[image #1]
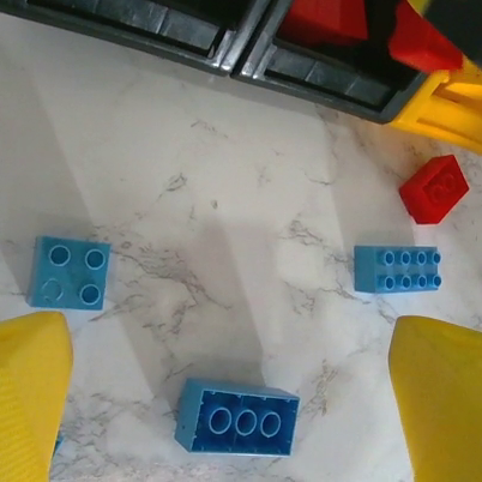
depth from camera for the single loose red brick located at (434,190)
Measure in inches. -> 13.4
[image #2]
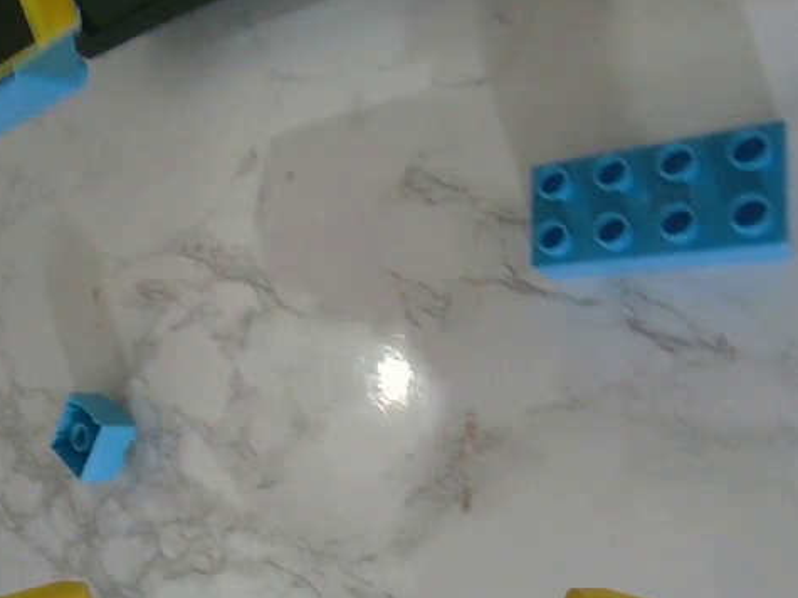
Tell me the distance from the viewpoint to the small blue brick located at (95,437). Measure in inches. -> 12.1
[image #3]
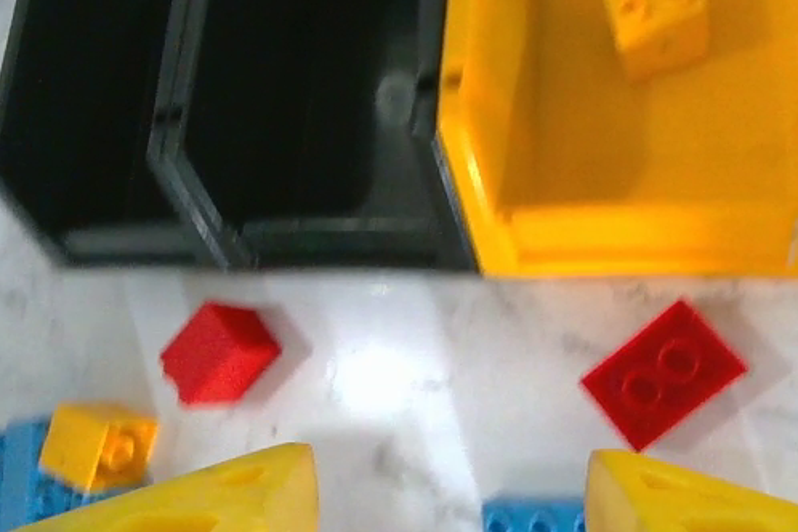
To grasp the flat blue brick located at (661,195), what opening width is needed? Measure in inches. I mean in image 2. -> 1.3
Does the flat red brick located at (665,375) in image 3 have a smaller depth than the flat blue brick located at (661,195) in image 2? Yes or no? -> No.
